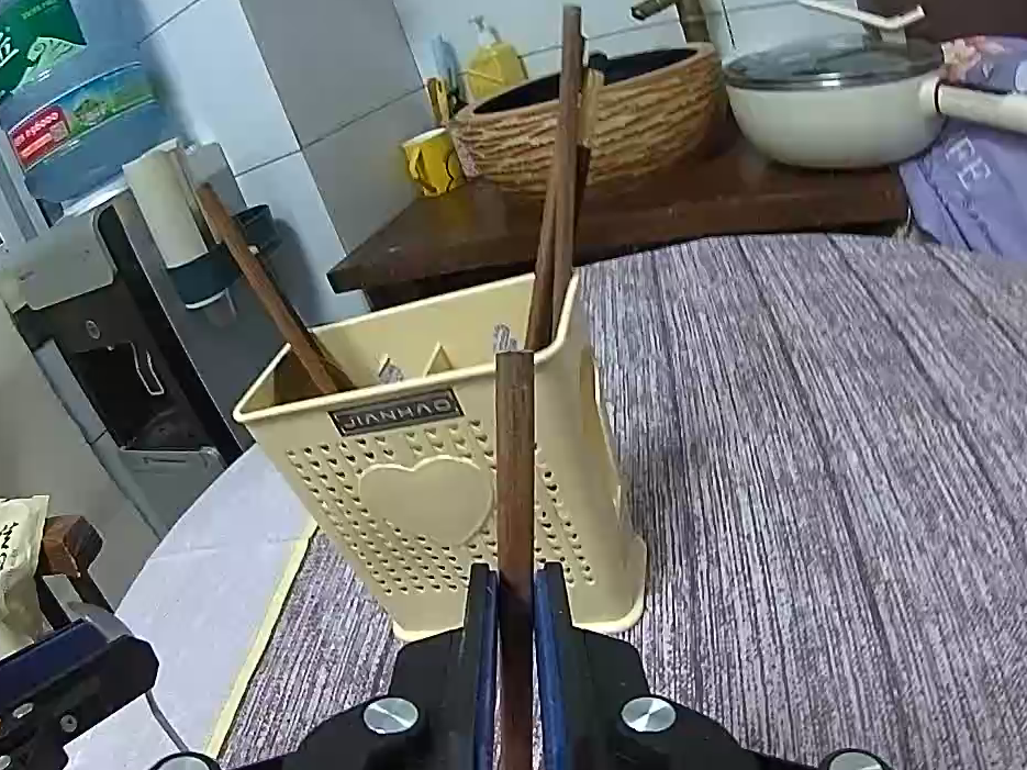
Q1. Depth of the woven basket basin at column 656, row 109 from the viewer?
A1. 73.6cm

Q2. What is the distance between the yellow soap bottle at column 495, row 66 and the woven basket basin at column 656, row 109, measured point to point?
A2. 46.0cm

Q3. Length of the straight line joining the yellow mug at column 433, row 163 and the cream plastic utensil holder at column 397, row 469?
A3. 97.0cm

